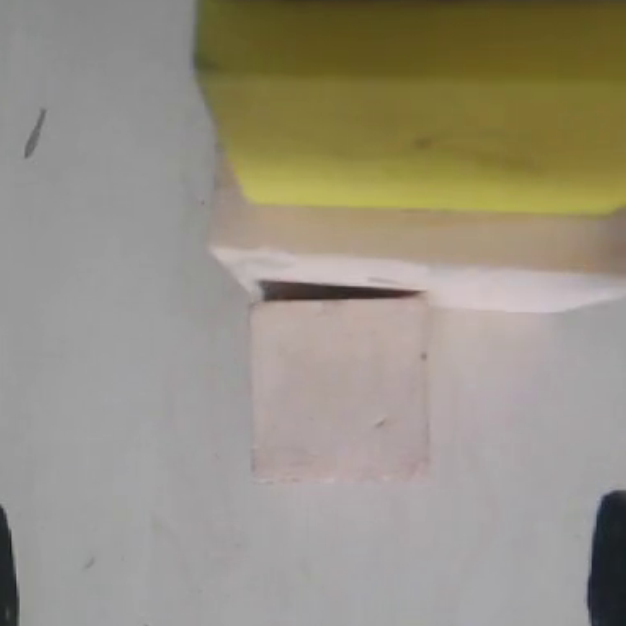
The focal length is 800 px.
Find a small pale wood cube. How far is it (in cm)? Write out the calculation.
Pixel: (337, 363)
Edges: (339, 299), (341, 480)
Apparent size = sqrt((341 - 339)**2 + (480 - 299)**2) = 181 px
Real size ~ 4.0 cm
Distance from the camera = focal length * real size / apparent size = 800 * 4.0 / 181 = 17.7 cm
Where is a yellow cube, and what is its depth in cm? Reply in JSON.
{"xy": [486, 107], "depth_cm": 8.1}
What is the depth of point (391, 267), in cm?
14.5
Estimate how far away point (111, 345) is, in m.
0.220
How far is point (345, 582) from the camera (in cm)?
21.4
